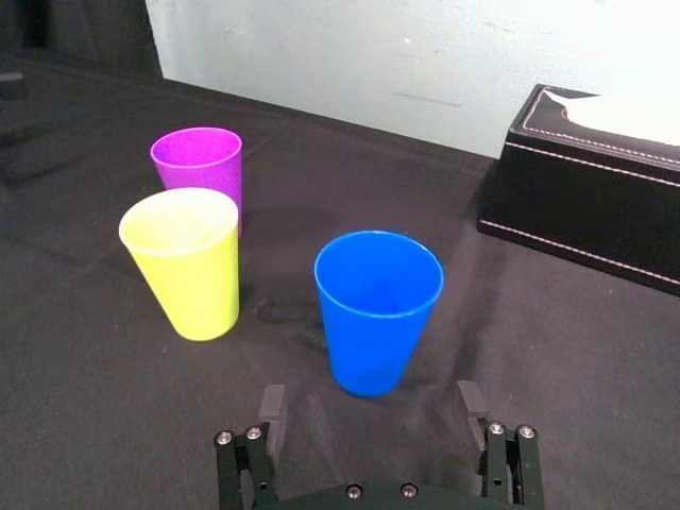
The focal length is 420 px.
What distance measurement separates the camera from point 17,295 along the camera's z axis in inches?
11.66

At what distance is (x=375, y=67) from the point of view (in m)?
0.752

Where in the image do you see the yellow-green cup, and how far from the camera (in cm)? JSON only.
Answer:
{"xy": [187, 260], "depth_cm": 21.7}

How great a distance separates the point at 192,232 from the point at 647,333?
31.8 cm

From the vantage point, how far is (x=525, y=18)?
1.976ft

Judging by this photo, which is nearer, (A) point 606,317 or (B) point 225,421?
(B) point 225,421

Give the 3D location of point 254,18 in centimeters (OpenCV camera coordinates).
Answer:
(-17.6, -47.7, 81.4)

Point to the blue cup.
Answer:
(379,309)

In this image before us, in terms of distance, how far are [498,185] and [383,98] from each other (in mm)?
506

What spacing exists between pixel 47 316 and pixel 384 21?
0.664 m

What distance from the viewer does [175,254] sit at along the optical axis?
0.695 ft

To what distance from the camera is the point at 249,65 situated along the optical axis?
2.896 feet

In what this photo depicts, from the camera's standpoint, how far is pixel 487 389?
0.254m

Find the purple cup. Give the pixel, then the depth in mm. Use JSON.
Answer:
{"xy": [200, 170], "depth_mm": 282}

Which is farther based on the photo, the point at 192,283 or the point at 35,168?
the point at 35,168

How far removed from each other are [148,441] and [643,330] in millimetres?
328

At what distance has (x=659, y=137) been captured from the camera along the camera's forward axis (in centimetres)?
30.9

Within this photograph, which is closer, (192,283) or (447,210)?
(192,283)

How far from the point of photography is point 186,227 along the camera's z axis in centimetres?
26.2

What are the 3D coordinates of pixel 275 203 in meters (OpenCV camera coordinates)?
(-0.065, -0.055, 0.396)
